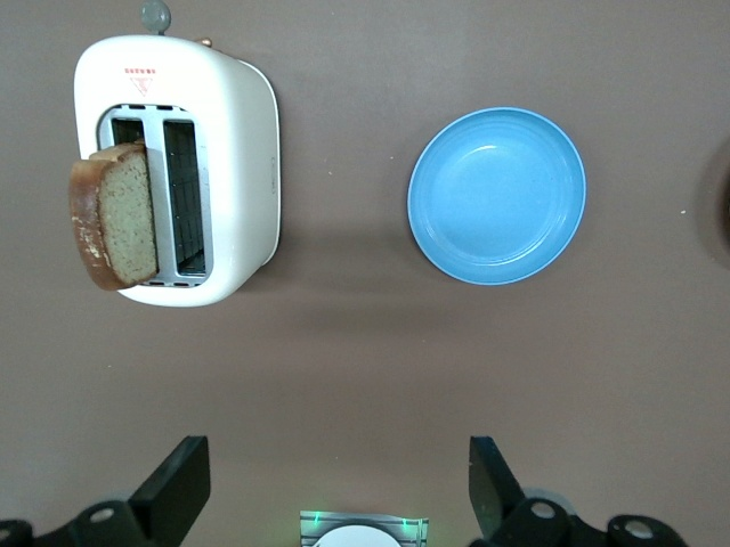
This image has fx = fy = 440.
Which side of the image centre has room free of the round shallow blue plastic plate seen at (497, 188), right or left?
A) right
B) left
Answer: B) left
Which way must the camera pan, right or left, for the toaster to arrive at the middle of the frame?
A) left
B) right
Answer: A) left
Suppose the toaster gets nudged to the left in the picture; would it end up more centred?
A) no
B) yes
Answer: A) no
